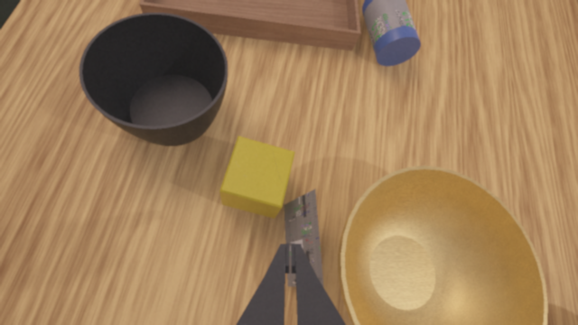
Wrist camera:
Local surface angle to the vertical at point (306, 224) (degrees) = 16
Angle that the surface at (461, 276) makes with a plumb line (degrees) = 49
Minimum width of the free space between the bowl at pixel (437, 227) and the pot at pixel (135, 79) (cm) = 14
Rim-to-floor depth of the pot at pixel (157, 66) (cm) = 7
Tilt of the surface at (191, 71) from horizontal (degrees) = 72
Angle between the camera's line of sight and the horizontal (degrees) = 67
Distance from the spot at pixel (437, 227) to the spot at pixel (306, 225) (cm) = 14
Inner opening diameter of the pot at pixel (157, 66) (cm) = 11
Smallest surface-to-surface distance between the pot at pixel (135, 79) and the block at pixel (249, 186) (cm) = 3
